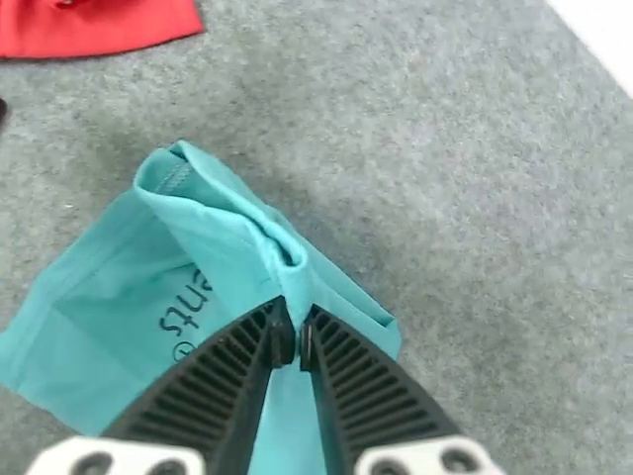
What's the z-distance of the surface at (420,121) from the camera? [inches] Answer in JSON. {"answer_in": 10.8}
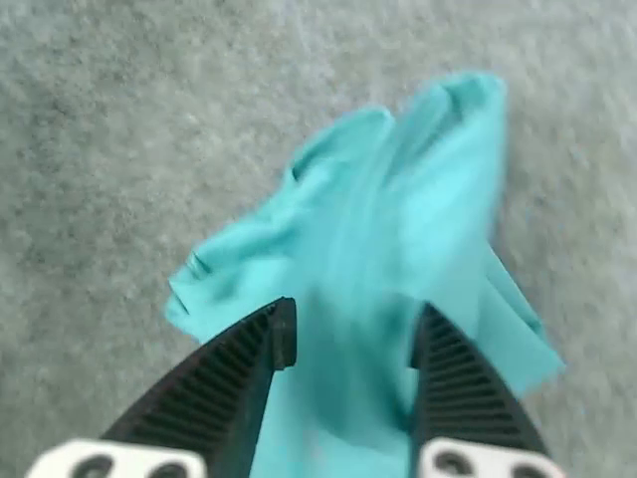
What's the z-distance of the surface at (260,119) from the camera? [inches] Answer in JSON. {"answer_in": 7.4}
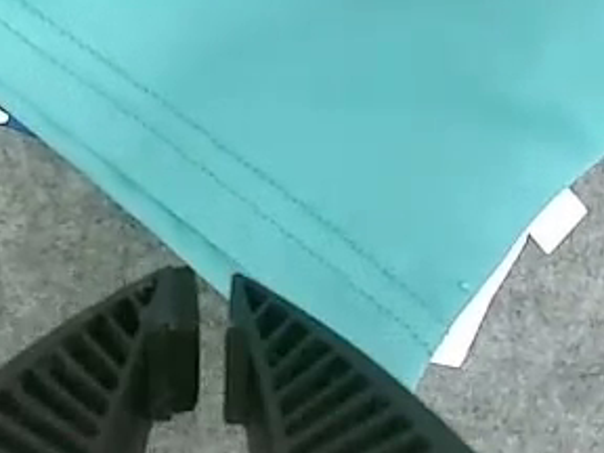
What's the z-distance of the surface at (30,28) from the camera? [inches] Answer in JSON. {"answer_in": 7.8}
